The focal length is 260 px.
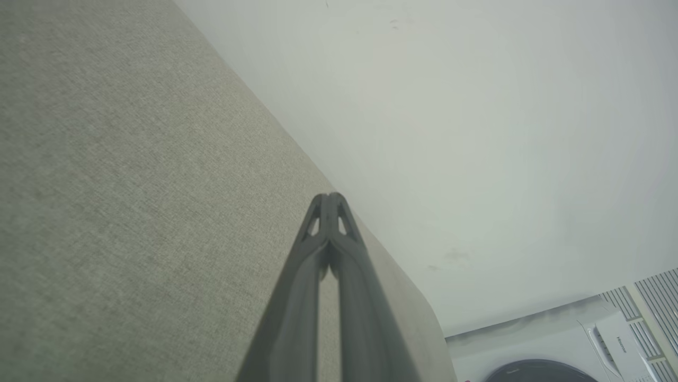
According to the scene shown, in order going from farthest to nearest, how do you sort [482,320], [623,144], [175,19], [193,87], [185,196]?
[482,320] → [623,144] → [175,19] → [193,87] → [185,196]

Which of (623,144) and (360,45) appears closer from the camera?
(360,45)

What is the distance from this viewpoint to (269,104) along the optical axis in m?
0.622

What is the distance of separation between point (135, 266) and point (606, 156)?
3.173 feet

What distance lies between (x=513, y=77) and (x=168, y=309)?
27.94 inches

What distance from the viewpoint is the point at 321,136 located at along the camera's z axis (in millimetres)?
658

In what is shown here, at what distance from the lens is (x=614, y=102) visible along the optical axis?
563 millimetres

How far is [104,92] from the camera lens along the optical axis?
0.183 metres

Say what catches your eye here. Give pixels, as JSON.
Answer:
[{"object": "white washing machine", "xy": [555, 344]}]

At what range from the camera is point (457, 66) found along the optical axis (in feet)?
1.825

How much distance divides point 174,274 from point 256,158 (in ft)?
0.535

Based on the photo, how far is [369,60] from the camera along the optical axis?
1.832ft

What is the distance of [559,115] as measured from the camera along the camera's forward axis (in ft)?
1.977

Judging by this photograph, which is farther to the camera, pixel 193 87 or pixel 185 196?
pixel 193 87

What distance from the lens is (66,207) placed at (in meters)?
0.136

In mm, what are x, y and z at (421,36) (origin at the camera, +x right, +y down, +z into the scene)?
(173, -301, 530)

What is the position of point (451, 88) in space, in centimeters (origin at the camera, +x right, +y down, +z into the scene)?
(25.6, -21.2, 58.1)

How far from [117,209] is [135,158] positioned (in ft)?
0.137
